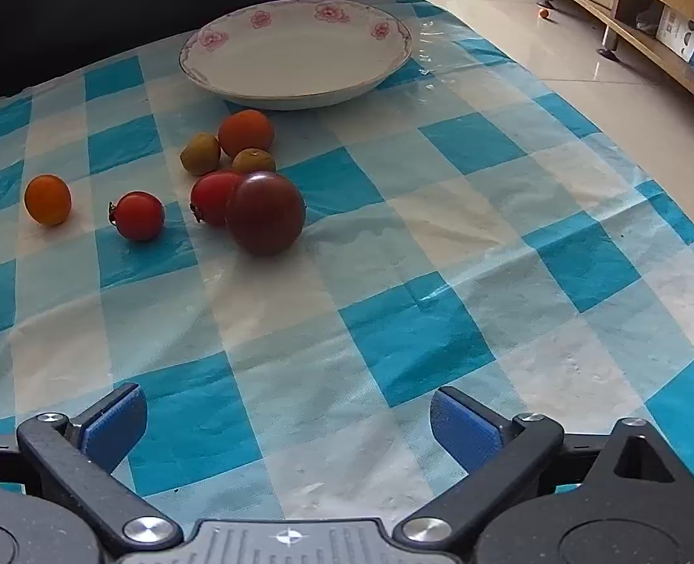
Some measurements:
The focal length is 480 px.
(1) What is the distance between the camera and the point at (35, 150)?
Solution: From where the picture was taken, the point at (35, 150) is about 30.6 cm away.
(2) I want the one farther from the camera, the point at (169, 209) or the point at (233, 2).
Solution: Of the point at (169, 209) and the point at (233, 2), the more remote from the camera is the point at (233, 2).
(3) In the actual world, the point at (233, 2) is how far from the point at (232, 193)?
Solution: The direct distance between the point at (233, 2) and the point at (232, 193) works out to 30.7 cm.
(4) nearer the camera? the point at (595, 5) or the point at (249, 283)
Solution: Between the point at (249, 283) and the point at (595, 5), the nearer to the camera turns out to be the point at (249, 283).
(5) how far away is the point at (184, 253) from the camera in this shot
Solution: The depth at the point at (184, 253) is 24.5 cm.
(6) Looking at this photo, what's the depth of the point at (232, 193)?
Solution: From the viewpoint of this photo, the point at (232, 193) is 23.2 cm away.
